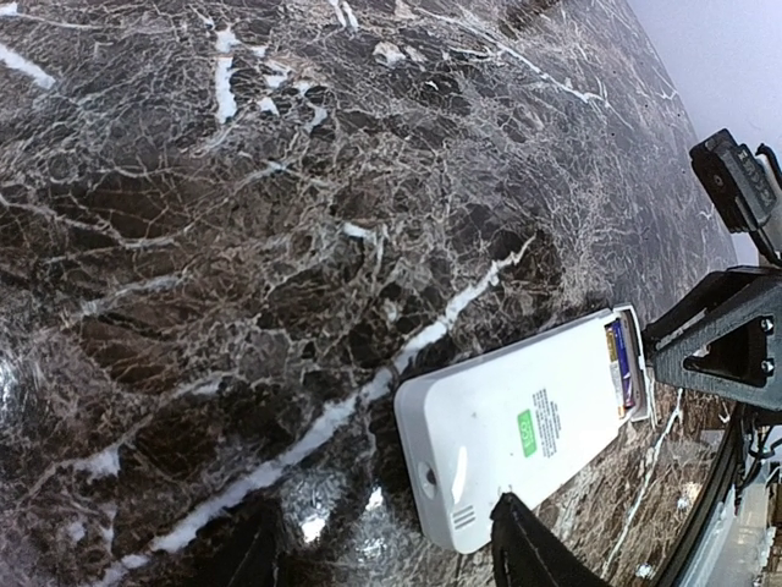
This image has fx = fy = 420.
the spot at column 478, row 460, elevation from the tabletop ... 2 cm.
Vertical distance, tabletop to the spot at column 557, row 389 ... 2 cm.
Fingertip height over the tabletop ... 2 cm.
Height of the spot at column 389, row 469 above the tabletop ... 0 cm.
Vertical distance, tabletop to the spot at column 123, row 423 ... 0 cm.
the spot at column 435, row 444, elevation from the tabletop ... 2 cm.
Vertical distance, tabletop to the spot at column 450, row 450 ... 2 cm.
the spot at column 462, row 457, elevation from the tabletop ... 2 cm.
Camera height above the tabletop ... 10 cm.
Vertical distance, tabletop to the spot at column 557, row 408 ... 2 cm.
